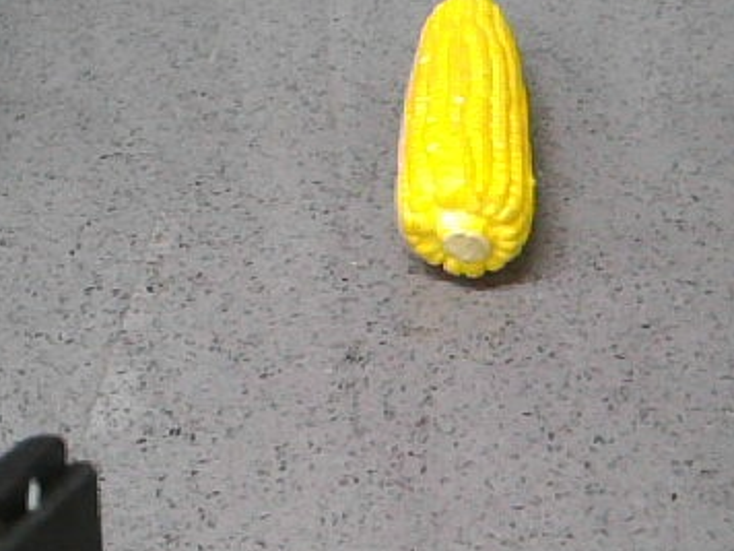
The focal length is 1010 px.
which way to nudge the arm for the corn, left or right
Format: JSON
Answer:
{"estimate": "right"}
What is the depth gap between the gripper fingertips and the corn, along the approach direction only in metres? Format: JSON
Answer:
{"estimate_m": 0.245}
